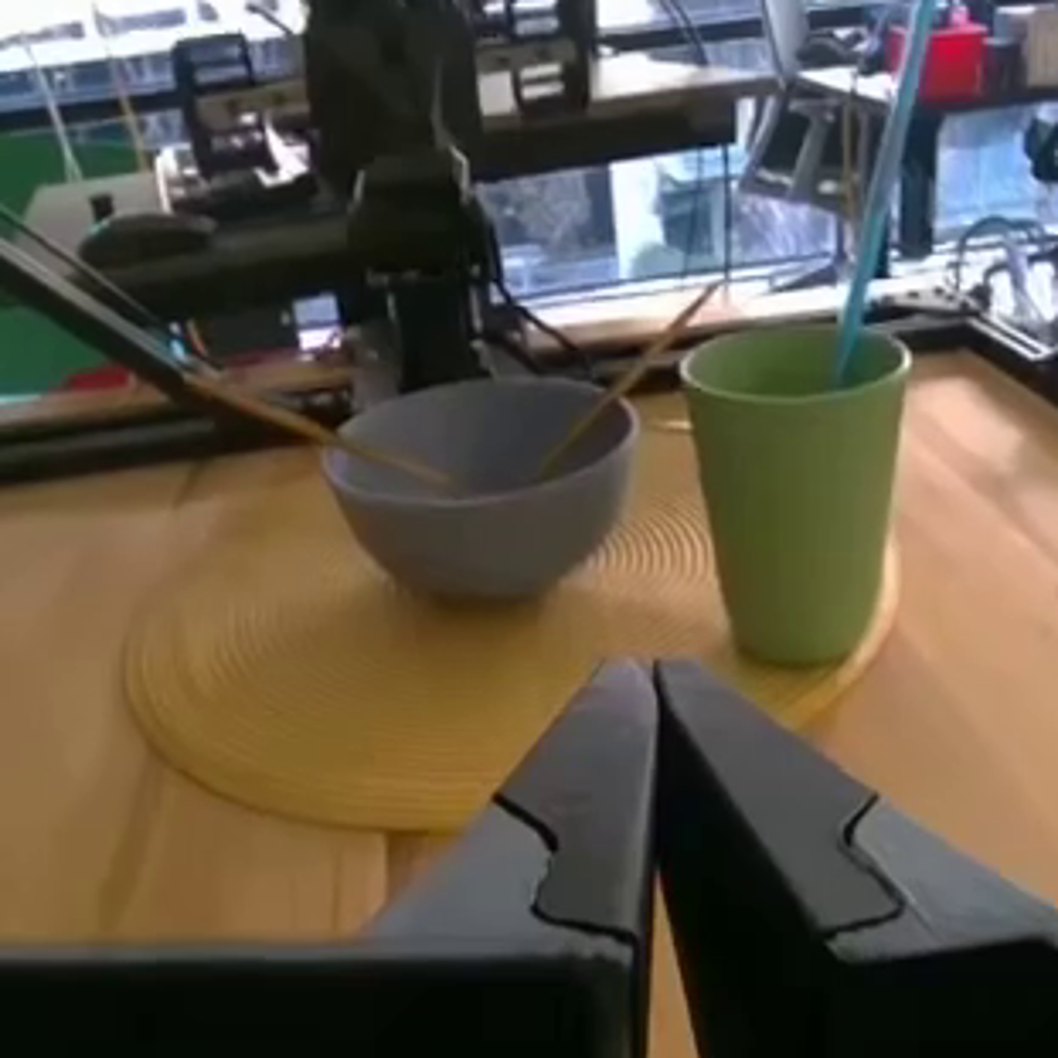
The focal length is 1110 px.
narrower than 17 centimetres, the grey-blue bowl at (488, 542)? yes
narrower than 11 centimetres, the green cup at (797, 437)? yes
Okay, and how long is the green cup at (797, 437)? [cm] 13.5
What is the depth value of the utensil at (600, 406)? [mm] 536
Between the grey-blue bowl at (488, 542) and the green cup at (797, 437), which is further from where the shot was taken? grey-blue bowl
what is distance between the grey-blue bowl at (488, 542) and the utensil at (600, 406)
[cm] 10.4
